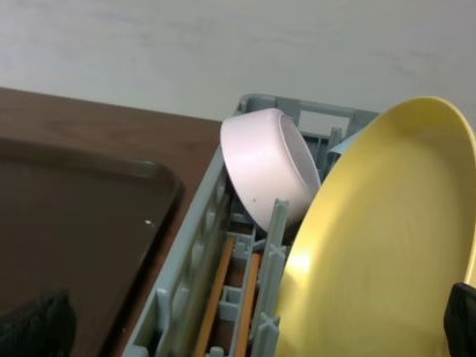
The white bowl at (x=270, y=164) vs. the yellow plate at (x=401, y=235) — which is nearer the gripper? the yellow plate
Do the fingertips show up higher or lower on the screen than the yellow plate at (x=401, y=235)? lower
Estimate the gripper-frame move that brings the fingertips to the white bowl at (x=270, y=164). 0.5 inches to the right / 1.6 inches down / 8.1 inches forward
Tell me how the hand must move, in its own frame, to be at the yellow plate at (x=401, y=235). 3.1 inches to the right / 1.5 inches down / 3.8 inches forward
